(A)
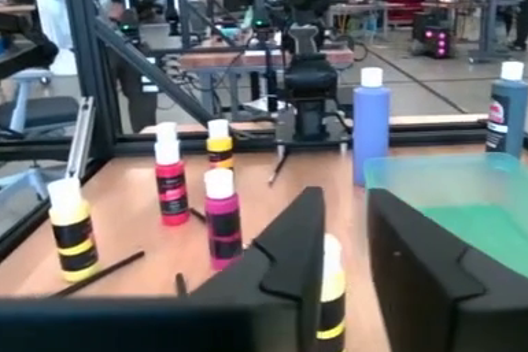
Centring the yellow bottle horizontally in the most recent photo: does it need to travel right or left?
Right
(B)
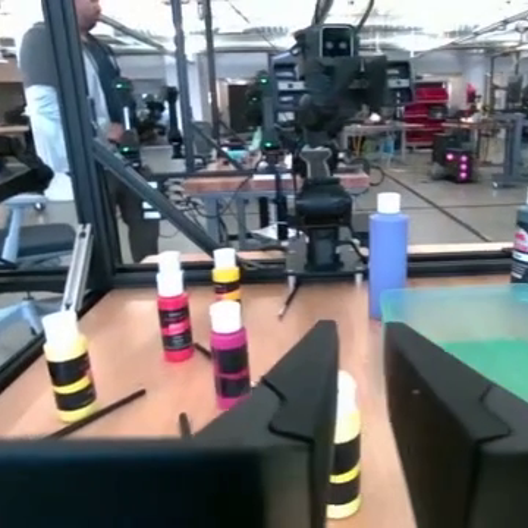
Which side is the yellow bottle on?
Left
